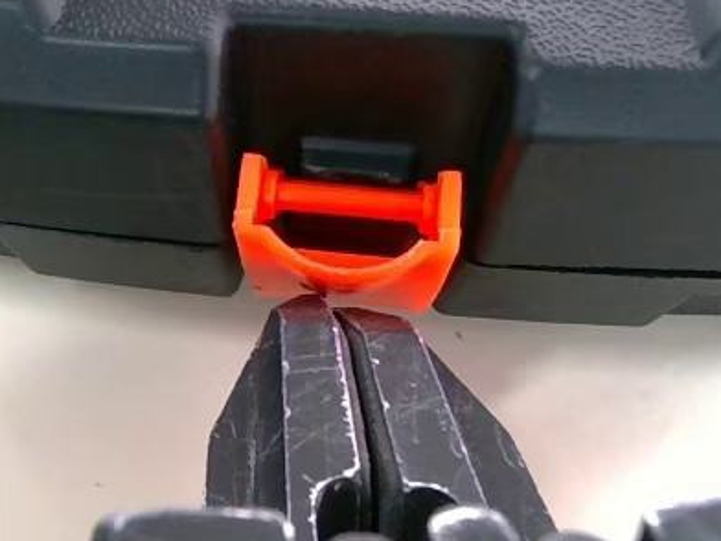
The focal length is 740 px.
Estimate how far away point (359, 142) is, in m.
0.086
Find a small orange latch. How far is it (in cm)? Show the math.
Position in the image: (403, 282)
Edge pixels: (233, 222), (458, 243)
Size in the image = sqrt((458 - 233)**2 + (243 - 222)**2) = 226 px
Actual size ~ 2.5 cm
Distance from the camera = focal length * actual size / size in the image = 740 * 2.5 / 226 = 8.2 cm
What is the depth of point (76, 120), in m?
0.078
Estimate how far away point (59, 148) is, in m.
0.083
